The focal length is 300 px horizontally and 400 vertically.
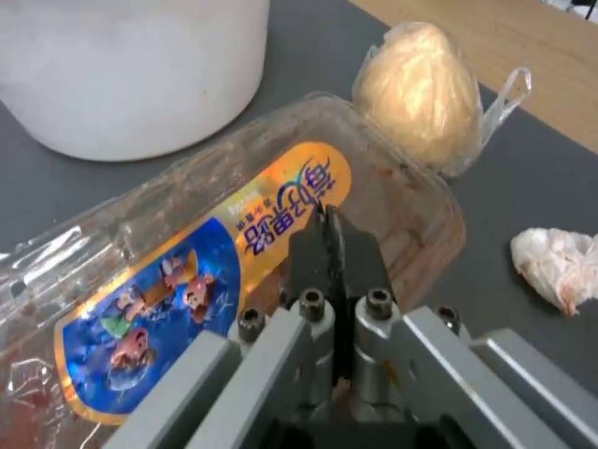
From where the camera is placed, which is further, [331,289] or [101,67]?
[101,67]

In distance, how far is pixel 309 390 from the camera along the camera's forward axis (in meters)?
0.084

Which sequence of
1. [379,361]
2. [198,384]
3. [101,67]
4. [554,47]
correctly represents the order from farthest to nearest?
[554,47]
[101,67]
[379,361]
[198,384]

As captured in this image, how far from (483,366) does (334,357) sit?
47mm

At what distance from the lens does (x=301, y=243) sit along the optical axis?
0.115 m

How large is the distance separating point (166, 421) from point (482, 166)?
0.230 metres

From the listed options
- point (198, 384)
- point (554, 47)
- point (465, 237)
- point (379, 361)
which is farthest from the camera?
point (554, 47)

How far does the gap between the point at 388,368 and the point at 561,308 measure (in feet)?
0.405

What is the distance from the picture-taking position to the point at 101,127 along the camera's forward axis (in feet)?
0.571

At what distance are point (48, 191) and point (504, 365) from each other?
0.817 ft

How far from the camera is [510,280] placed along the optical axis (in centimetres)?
16.7

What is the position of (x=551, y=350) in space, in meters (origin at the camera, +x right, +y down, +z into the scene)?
(0.121, 0.046, 0.147)

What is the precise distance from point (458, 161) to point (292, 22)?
0.740 ft

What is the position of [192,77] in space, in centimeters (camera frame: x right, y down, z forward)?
(-6.3, -6.4, 17.8)

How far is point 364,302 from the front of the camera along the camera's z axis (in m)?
0.091

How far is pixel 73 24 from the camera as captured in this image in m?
0.134

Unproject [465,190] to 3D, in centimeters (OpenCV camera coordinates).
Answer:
(11.0, -1.7, 20.4)

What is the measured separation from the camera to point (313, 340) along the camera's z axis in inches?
3.29

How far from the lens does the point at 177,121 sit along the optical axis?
19.0 centimetres

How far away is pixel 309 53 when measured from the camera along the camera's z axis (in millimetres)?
297

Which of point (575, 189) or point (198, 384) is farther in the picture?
point (575, 189)

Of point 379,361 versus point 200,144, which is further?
point 200,144
